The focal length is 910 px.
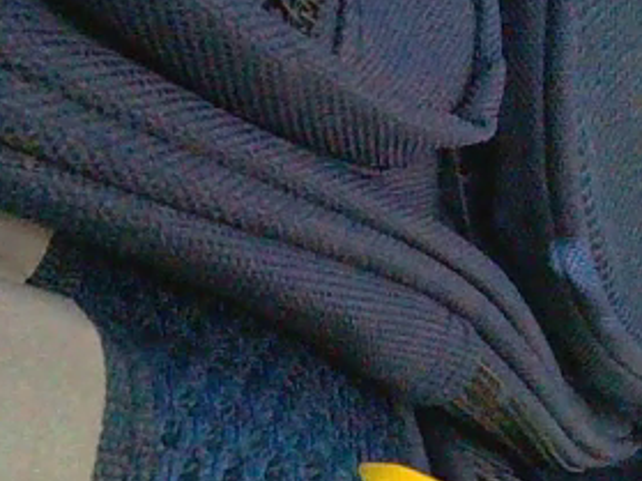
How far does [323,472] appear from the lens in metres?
0.08

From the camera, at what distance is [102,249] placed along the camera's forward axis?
0.267 feet

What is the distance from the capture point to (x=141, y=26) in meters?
0.08

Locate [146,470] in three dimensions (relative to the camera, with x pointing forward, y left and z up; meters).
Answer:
(0.068, 0.013, -0.017)

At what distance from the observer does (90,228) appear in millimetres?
78

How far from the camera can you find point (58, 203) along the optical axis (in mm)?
75

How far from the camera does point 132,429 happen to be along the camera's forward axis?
6.8 centimetres

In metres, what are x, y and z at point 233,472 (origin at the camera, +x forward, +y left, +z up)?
(0.073, 0.007, -0.018)

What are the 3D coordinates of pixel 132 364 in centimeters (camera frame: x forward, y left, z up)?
(7.2, 1.5, -1.0)

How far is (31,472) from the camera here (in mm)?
62

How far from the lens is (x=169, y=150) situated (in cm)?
8.2

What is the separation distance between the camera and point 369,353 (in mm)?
99
